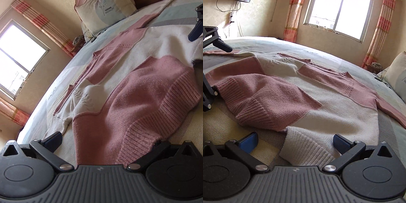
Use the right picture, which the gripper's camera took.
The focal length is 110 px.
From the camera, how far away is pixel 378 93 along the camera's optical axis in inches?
19.46

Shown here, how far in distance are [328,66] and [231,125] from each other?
57.8 cm

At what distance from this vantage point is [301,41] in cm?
244.6

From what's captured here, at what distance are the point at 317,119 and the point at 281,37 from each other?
2870 mm

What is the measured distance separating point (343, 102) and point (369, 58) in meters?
2.247

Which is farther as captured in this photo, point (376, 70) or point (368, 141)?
point (376, 70)

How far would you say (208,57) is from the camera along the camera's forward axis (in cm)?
34.8

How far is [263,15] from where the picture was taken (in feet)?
6.128

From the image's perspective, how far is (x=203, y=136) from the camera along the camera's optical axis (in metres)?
0.106

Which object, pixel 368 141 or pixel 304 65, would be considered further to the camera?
pixel 304 65

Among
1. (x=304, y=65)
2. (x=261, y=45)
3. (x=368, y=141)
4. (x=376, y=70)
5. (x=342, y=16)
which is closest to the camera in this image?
(x=368, y=141)

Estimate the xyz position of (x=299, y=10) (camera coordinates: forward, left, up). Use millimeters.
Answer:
(2033, 55, 2061)

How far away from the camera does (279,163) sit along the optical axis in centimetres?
11.6

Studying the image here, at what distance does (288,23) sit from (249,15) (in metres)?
0.948

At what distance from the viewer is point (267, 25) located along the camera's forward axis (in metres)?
2.151

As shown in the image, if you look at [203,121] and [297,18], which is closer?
[203,121]

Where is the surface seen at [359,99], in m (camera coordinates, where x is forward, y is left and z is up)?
(0.317, -0.161, 0.007)

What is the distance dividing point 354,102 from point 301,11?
2.784 meters

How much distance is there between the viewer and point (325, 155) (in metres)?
0.108

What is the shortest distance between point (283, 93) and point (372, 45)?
243.5 cm

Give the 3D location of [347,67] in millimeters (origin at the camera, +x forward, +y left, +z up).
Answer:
(807, -325, 252)

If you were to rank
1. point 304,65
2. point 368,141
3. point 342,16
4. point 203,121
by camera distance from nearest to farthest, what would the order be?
point 203,121 < point 368,141 < point 304,65 < point 342,16

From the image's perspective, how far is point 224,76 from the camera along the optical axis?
0.219 meters
